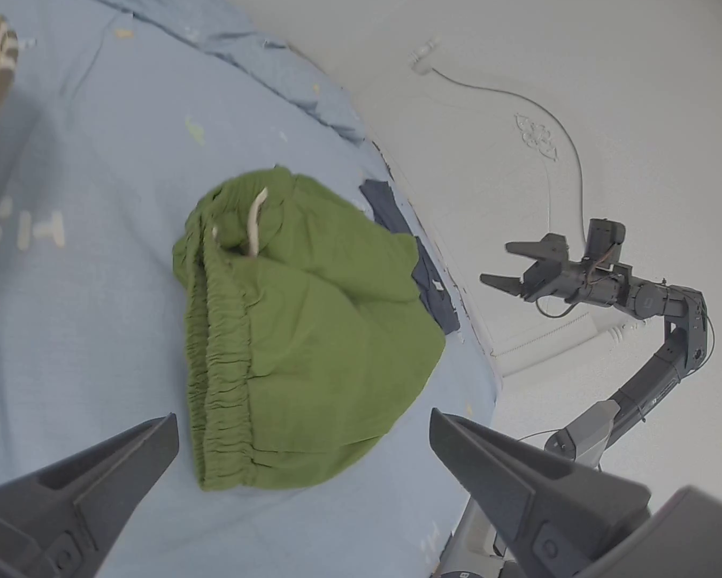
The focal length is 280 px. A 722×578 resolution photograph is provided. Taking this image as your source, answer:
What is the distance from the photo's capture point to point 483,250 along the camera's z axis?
968mm

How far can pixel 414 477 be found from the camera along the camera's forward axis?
29.1cm

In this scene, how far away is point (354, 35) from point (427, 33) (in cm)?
50.8

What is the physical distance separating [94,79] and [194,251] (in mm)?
257

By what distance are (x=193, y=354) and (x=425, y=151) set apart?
1183 millimetres

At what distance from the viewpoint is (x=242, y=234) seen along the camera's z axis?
0.602 ft

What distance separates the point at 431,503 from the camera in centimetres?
29.6

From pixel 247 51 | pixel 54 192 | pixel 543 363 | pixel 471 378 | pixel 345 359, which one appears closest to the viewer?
pixel 54 192

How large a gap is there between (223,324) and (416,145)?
1.193 m

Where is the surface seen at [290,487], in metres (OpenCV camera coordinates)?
(-0.041, 0.132, 0.156)

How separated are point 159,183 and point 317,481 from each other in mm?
268

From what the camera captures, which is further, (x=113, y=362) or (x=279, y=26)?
(x=279, y=26)

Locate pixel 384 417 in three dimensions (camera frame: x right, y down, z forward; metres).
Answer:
(0.026, 0.126, 0.264)

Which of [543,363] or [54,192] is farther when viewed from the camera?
[543,363]

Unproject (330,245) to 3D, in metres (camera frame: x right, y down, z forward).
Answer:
(-0.029, -0.042, 0.265)

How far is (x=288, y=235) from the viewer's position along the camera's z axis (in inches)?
8.67

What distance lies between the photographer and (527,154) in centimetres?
88.3

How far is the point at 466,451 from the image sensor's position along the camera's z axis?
3.10 inches

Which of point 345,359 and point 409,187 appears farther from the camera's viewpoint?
point 409,187

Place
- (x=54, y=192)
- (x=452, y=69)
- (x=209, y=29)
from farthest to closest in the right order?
(x=452, y=69)
(x=209, y=29)
(x=54, y=192)

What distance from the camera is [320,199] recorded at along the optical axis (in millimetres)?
308

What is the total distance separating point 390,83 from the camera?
118.1cm

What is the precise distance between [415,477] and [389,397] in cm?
11.7
